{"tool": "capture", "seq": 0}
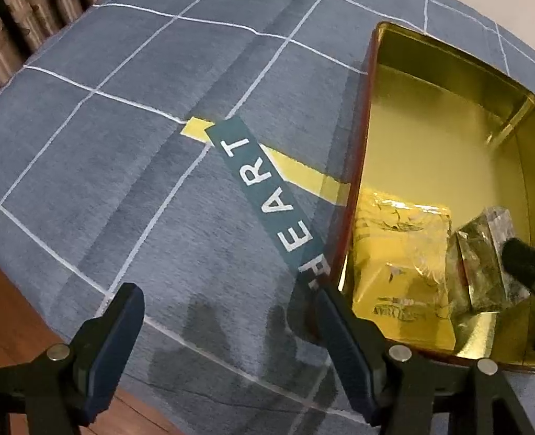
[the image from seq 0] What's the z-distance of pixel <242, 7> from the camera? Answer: 28.6 cm
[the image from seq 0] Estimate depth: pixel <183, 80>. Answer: 23.6 cm
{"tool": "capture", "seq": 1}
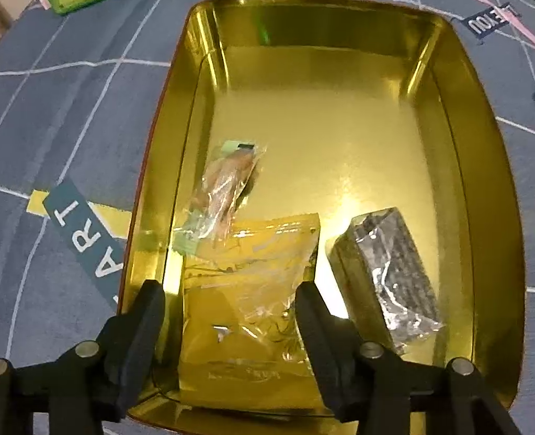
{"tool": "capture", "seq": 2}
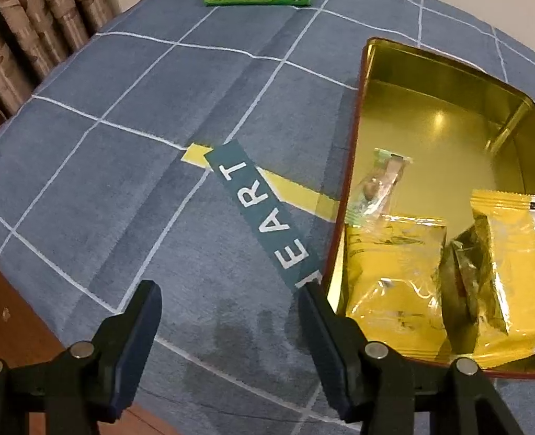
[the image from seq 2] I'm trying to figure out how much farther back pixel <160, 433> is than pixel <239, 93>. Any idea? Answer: 29.2 cm
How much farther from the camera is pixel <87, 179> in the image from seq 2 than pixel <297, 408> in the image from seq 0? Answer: 7.1 cm
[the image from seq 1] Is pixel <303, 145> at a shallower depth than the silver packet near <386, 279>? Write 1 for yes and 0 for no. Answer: 0
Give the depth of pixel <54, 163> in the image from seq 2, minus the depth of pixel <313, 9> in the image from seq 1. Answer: 5.4 cm
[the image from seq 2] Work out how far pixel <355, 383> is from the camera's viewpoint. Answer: 7.2 cm
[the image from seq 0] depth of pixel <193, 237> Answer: 18.4 cm
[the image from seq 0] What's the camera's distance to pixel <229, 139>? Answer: 21.2 cm
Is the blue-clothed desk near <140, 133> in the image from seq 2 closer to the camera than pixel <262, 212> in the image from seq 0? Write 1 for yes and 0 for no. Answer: 0
